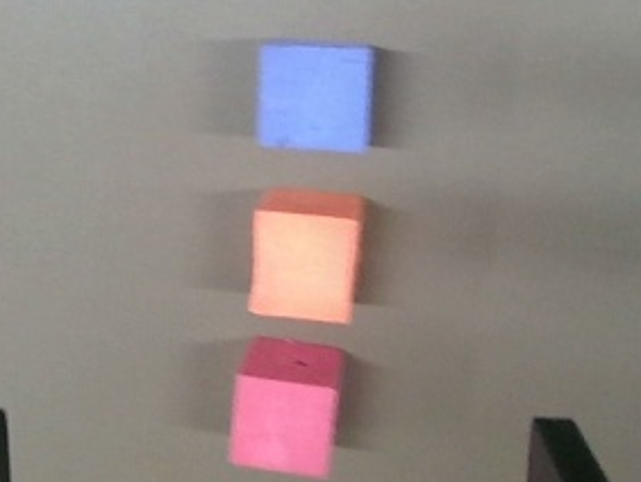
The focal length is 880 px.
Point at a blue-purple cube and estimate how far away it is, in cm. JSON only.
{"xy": [314, 89], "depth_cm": 49.7}
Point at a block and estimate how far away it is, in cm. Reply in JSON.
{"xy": [289, 380], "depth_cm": 52.8}
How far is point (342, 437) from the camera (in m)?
0.592
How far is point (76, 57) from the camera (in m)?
0.563
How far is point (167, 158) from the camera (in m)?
0.570
